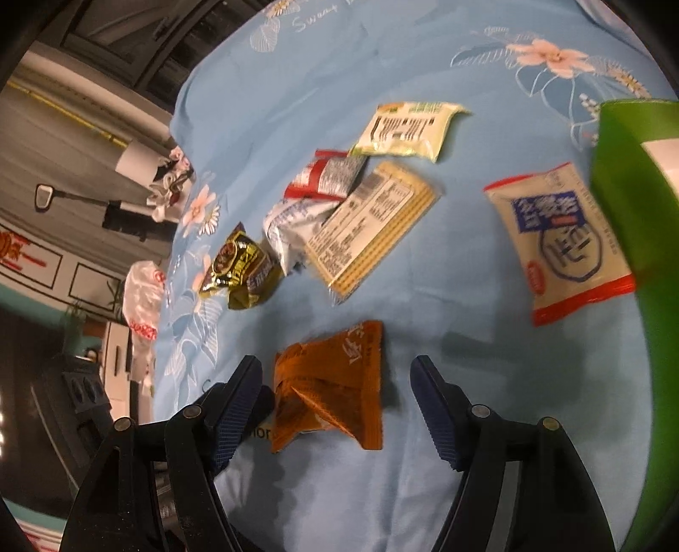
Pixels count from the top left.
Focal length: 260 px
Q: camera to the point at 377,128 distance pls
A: About 191 millimetres.
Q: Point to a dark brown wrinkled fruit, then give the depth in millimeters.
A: Not visible.
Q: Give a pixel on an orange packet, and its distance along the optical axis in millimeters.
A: 331,387, 131 millimetres
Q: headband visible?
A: No.
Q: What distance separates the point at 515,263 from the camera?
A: About 125 millimetres.
